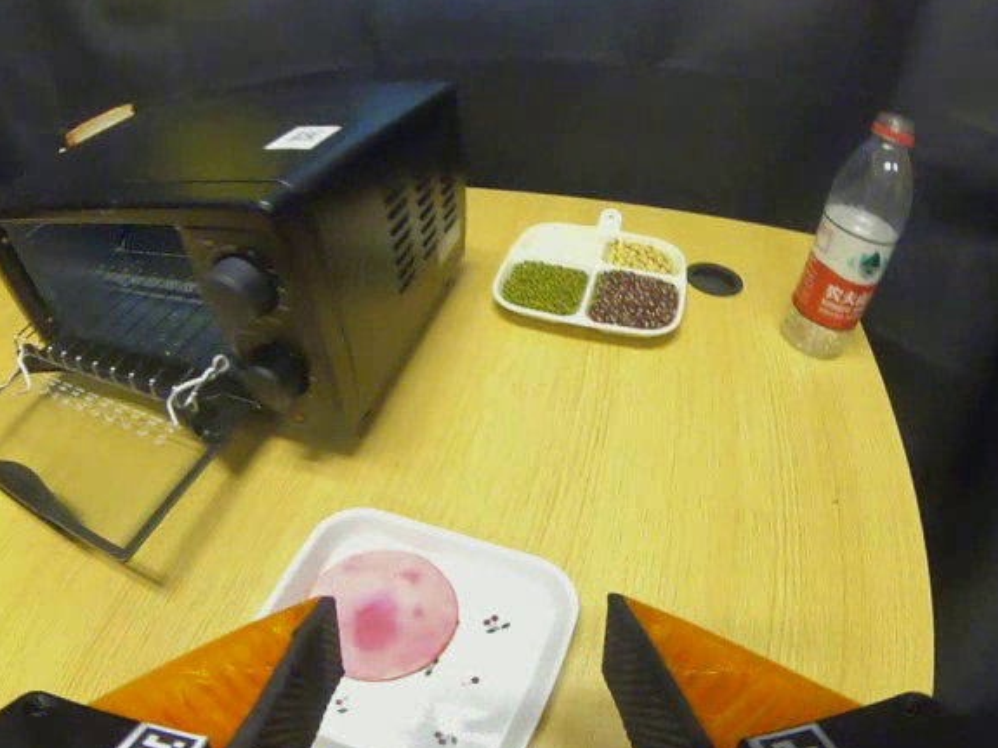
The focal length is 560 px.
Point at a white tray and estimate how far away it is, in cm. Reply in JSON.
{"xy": [559, 242], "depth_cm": 49.8}
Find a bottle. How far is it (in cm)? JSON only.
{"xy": [866, 202], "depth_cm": 30.2}
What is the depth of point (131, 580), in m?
0.260
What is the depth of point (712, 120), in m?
0.533
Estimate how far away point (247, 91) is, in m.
0.609
